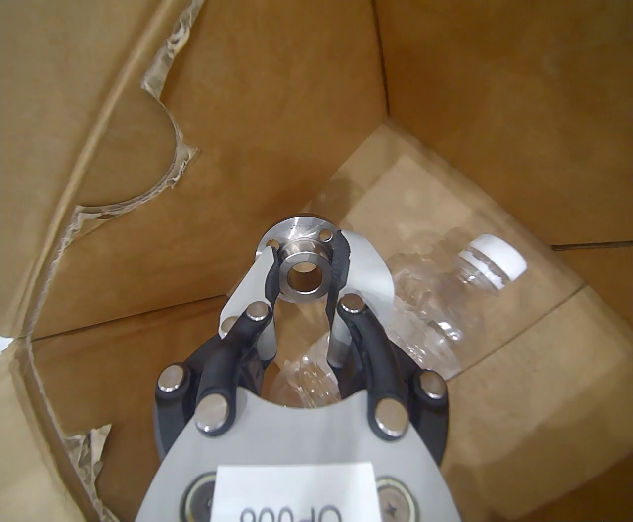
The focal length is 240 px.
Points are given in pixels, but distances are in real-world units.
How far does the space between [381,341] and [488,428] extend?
165 millimetres

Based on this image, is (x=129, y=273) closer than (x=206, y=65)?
No

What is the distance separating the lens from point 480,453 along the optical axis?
156 millimetres

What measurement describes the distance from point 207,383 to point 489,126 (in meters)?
0.16

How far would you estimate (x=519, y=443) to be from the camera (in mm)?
146

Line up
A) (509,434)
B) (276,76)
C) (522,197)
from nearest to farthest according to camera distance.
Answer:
1. (276,76)
2. (522,197)
3. (509,434)

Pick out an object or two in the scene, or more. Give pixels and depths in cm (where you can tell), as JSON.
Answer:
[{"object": "clear bottle", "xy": [445, 296]}, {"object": "metal bushing", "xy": [296, 231], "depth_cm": 12.4}]

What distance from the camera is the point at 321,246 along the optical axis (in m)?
0.12

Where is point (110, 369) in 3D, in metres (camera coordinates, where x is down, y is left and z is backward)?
(0.065, 0.111, -0.133)

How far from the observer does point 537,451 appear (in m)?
0.14

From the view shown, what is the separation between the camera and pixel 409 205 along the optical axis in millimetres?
175

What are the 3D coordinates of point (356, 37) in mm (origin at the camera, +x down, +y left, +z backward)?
(-108, -26, -109)

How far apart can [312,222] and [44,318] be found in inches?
5.63

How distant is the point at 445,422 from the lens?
0.07 meters

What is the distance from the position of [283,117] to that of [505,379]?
21.8 centimetres

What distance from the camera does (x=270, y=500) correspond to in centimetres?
5.3

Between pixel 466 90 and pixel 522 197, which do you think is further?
pixel 522 197

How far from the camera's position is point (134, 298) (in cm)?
14.8
